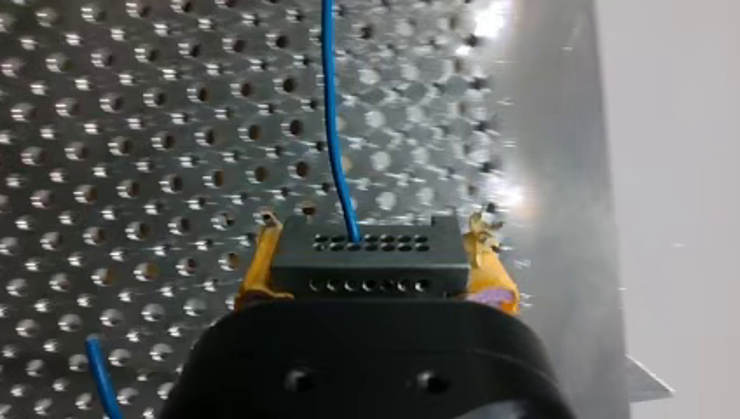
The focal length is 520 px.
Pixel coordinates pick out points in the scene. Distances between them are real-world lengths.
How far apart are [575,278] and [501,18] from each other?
133mm

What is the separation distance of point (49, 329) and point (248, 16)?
176 millimetres

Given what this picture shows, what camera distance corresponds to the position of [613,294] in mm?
267

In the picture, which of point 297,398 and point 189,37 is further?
point 189,37

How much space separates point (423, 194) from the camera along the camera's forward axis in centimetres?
25.6

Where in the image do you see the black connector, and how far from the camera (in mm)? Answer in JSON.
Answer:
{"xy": [367, 257], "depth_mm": 112}

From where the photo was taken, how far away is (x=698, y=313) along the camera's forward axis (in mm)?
283

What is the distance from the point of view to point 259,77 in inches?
9.67

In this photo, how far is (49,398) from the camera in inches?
10.05

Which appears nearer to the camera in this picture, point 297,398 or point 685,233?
point 297,398

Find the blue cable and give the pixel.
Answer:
[334,130]

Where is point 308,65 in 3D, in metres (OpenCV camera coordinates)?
(-0.029, -0.071, 0.247)

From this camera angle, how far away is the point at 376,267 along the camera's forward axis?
10.9cm

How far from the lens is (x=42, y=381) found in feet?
0.83

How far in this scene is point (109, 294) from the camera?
0.25 m

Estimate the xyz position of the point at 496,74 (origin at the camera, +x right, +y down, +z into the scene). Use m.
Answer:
(0.062, -0.069, 0.253)

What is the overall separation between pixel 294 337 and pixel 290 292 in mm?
36

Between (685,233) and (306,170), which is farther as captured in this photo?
(685,233)

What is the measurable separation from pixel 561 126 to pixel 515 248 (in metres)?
0.06
